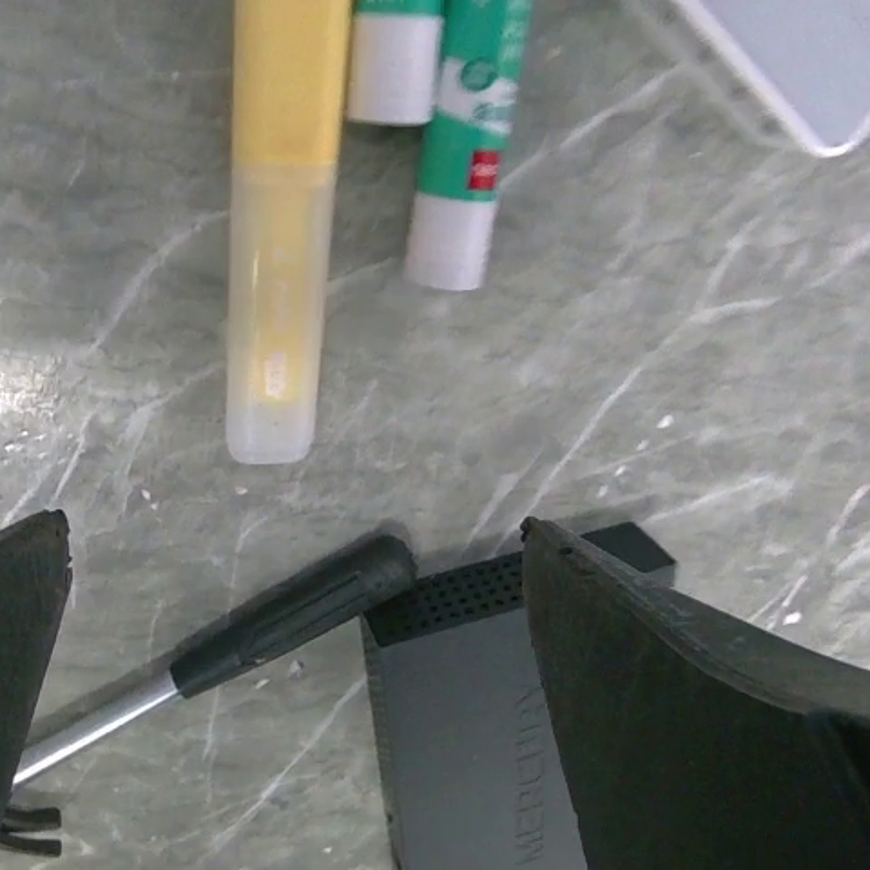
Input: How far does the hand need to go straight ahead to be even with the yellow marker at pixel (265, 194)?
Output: Around 2.7 inches
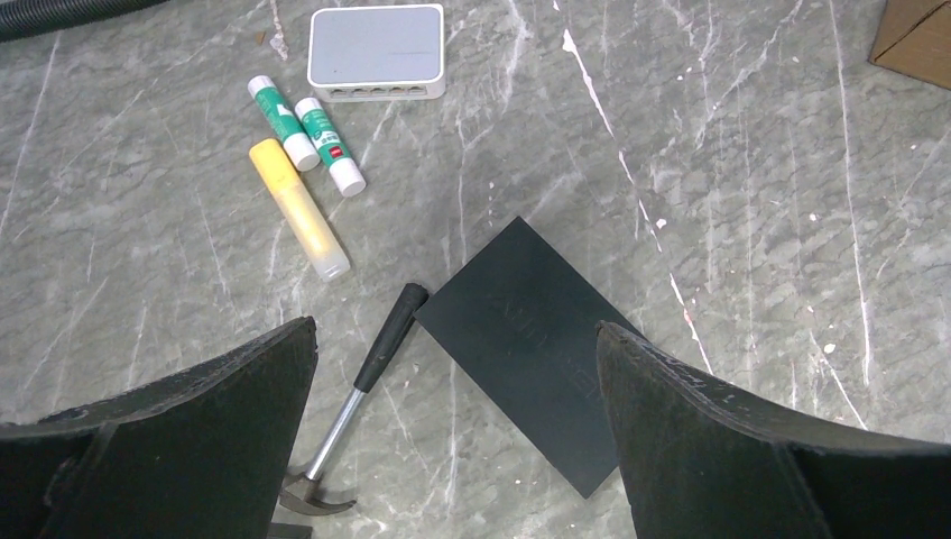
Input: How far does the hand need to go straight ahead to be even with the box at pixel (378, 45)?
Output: Around 11.3 inches
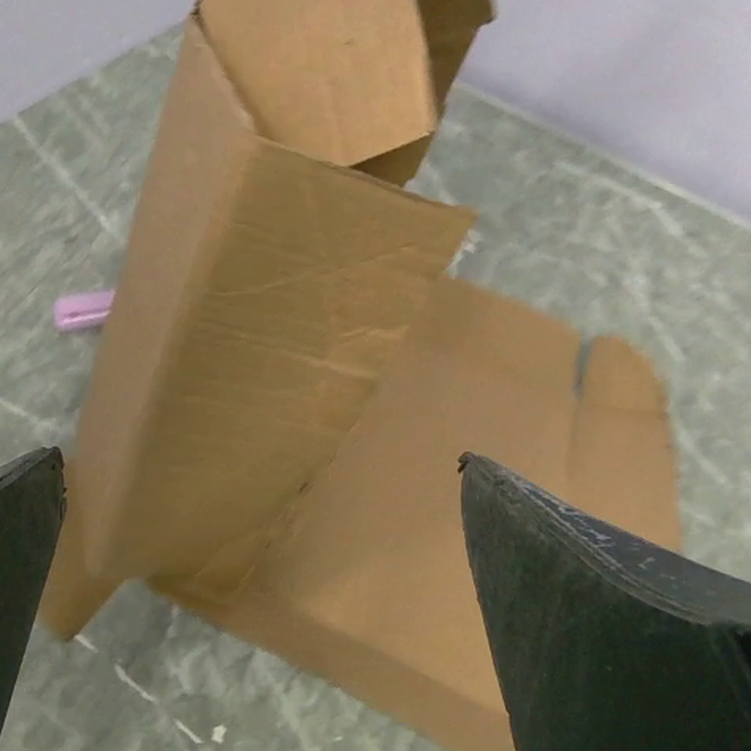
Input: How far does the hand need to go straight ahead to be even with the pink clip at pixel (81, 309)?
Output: Around 9.8 inches
